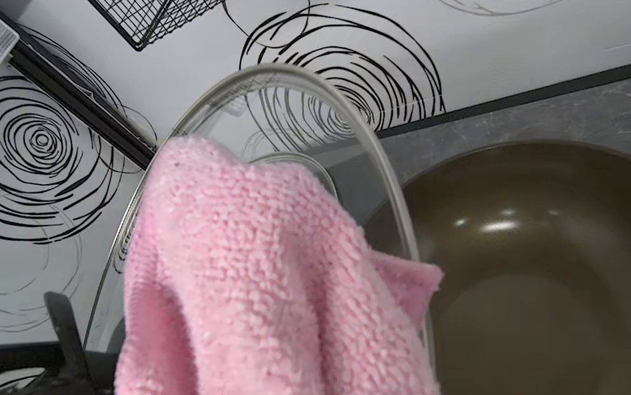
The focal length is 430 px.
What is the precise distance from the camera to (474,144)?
1.741ft

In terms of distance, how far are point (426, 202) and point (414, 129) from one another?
0.219m

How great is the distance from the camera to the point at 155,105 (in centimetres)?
79.6

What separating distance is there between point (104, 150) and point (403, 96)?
568 millimetres

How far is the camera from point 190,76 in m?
0.717

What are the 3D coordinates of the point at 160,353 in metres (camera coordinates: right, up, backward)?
(-0.038, -0.036, -0.102)

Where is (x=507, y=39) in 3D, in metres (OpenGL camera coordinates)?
(0.225, 0.170, -0.522)

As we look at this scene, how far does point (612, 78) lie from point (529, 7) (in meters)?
0.116

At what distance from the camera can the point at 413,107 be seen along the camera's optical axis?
0.633 metres

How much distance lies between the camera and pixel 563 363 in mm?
342

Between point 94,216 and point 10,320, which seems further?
point 94,216

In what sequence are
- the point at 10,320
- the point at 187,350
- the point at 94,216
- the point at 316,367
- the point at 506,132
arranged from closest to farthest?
1. the point at 316,367
2. the point at 187,350
3. the point at 506,132
4. the point at 10,320
5. the point at 94,216

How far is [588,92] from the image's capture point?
485 millimetres

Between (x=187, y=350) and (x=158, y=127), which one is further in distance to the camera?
(x=158, y=127)

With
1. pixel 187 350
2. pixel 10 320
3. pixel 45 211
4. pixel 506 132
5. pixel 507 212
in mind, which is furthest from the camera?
pixel 45 211

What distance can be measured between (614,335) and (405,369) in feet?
1.107

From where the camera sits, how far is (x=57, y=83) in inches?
29.68

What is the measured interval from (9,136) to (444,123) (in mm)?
681

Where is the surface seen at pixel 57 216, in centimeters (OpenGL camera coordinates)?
(-44.6, -3.4, -73.6)

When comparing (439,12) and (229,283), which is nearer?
(229,283)

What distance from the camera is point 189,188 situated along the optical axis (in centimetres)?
10.5

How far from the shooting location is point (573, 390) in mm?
327

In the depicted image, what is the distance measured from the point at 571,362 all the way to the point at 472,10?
36.6 cm
